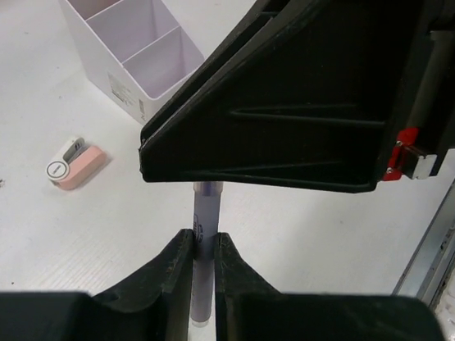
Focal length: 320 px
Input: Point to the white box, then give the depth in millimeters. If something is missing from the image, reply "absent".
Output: (124, 90), 382 mm
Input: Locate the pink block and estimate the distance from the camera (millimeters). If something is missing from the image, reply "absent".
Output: (79, 166), 365 mm
